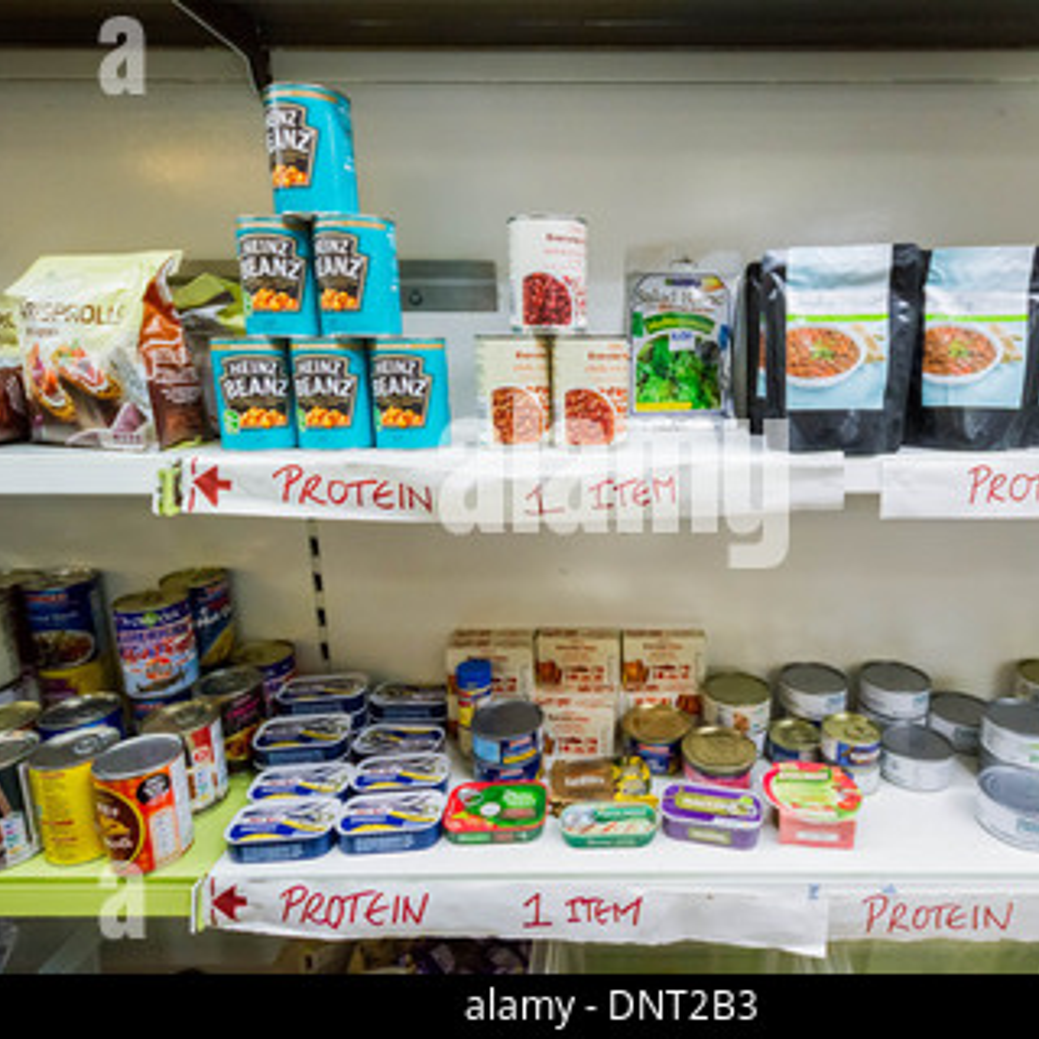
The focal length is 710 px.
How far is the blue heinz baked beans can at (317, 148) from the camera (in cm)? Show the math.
Opposite edges: (306, 83), (315, 214)
Actual span ≈ 15.5 cm
Span in the image = √((315 - 306)² + (214 - 83)²) = 131 px
Distance = focal length · actual span / span in the image = 710 · 15.5 / 131 = 84.0 cm
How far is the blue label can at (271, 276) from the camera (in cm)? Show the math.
Opposite edges: (271, 216), (282, 336)
Actual span ≈ 14.7 cm
Span in the image = √((282 - 271)² + (336 - 216)²) = 121 px
Distance = focal length · actual span / span in the image = 710 · 14.7 / 121 = 86.3 cm
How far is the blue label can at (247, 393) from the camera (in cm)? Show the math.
Opposite edges: (252, 337), (252, 451)
Actual span ≈ 14.6 cm
Span in the image = 451 - 337 = 114 px
Distance = focal length · actual span / span in the image = 710 · 14.6 / 114 = 90.9 cm
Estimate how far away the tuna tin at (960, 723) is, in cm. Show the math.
Opposite edges: (967, 693), (957, 751)
Actual span ≈ 10.2 cm
Span in the image = √((967 - 957)² + (751 - 693)²) = 59 px
Distance = focal length · actual span / span in the image = 710 · 10.2 / 59 = 122.7 cm
